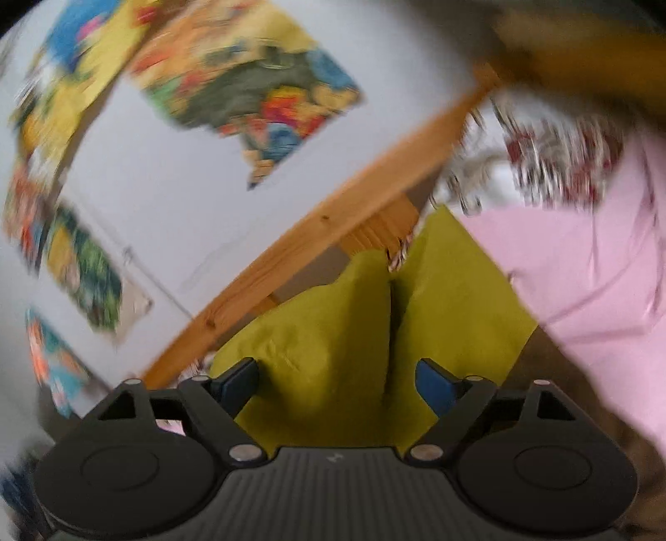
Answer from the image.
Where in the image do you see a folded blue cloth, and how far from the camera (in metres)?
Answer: There isn't a folded blue cloth in this view.
Let me know the depth of the white wall seen at column 175, row 200.
Answer: 0.491 meters
